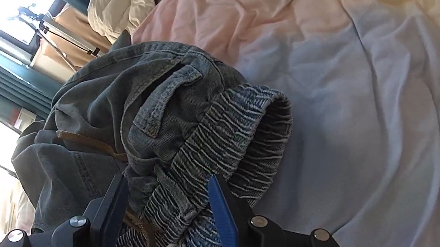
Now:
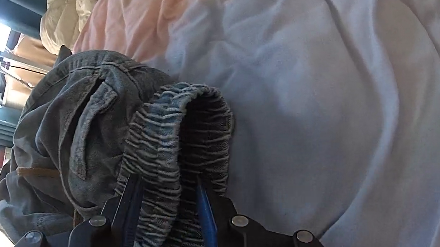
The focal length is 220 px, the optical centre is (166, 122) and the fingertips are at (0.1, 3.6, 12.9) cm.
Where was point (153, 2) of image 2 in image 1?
[229, 20]
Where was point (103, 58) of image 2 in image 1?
[188, 48]
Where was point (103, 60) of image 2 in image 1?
[189, 49]
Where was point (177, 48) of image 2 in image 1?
[247, 69]
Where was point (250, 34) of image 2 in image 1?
[310, 77]
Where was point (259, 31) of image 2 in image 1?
[317, 77]
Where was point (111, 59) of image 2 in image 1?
[198, 50]
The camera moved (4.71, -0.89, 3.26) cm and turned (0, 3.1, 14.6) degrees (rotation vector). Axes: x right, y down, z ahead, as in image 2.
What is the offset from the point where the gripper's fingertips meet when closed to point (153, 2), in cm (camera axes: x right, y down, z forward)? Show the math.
Same point in image 1: (229, 20)
Lens distortion: too large to triangulate
Depth ≈ 23.2 cm
Right of the camera ≈ -1.6 cm
Down from the camera ≈ -14.1 cm
Offset = (right, down, depth) − fingertips = (-1.6, -14.1, 23.2) − (0.1, 3.6, 12.9) = (-1.7, -17.7, 10.3) cm
Would closing now pinch that exact spot? no
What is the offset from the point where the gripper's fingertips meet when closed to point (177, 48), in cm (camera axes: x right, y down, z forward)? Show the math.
Same point in image 1: (247, 69)
Lens distortion: too large to triangulate
Depth ≈ 19.1 cm
Right of the camera ≈ 1.0 cm
Down from the camera ≈ -6.7 cm
Offset = (right, down, depth) − fingertips = (1.0, -6.7, 19.1) − (0.1, 3.6, 12.9) = (0.9, -10.3, 6.2) cm
Would closing now pinch that exact spot? no
